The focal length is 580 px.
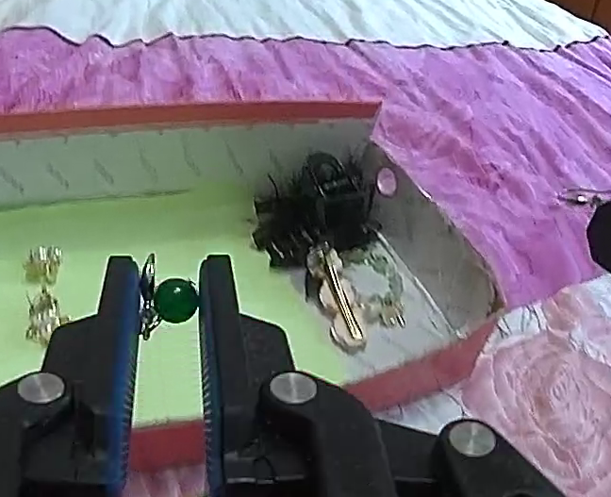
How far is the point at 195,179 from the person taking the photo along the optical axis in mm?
341

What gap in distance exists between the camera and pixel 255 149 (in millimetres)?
339

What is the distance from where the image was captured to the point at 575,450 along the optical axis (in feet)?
0.914

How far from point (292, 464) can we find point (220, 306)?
36 mm

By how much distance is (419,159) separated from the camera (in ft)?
1.516

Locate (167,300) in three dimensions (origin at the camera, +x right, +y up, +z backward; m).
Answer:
(-0.030, -0.012, -0.124)

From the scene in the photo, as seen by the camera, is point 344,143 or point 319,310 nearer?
point 319,310

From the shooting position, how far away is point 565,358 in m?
0.324

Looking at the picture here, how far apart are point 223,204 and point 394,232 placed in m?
0.111

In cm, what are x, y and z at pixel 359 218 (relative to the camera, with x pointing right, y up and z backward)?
(3.3, 1.8, -35.6)

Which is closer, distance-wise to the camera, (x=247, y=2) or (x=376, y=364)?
(x=376, y=364)

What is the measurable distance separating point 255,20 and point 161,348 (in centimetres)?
50.8

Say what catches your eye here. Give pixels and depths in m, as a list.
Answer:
- open jewelry box (421, 369): 0.261 m

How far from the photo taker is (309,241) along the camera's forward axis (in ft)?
1.132

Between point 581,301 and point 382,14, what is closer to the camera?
point 581,301

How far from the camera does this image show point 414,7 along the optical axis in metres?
0.867

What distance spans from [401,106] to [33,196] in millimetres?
346

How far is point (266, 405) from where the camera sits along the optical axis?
81mm
